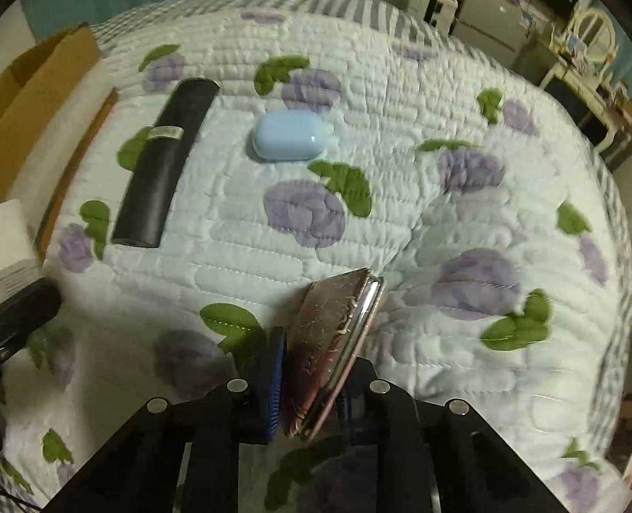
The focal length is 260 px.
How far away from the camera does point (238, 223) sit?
0.501 feet

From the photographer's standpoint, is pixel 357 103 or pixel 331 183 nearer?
pixel 331 183

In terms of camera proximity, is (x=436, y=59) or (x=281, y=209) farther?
(x=436, y=59)

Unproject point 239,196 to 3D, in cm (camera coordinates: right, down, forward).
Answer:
(-4.7, -3.8, 15.8)

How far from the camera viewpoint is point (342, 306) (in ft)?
0.287

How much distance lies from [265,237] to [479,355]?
0.414 feet

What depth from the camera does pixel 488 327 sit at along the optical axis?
0.095m

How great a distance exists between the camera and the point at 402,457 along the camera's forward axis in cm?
4.7

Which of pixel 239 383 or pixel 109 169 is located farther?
pixel 109 169

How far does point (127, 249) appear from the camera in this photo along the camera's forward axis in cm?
14.6

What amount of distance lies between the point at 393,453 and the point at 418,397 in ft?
0.167

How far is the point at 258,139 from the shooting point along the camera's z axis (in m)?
0.158

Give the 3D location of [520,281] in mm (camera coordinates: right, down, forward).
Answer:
(101, 11, 102)

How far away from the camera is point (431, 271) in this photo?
0.130 m

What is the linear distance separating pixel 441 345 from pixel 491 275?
0.044 meters

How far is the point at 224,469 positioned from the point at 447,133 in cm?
23.9

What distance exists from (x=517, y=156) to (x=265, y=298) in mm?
209

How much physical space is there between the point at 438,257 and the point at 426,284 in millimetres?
19

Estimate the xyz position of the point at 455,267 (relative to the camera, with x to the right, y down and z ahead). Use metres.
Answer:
(0.071, 0.005, 0.121)

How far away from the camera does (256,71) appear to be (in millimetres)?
177

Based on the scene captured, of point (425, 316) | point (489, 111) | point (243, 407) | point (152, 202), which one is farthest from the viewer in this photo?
point (489, 111)

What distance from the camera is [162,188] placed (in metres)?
0.150

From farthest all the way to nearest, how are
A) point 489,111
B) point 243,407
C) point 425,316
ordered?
point 489,111
point 425,316
point 243,407
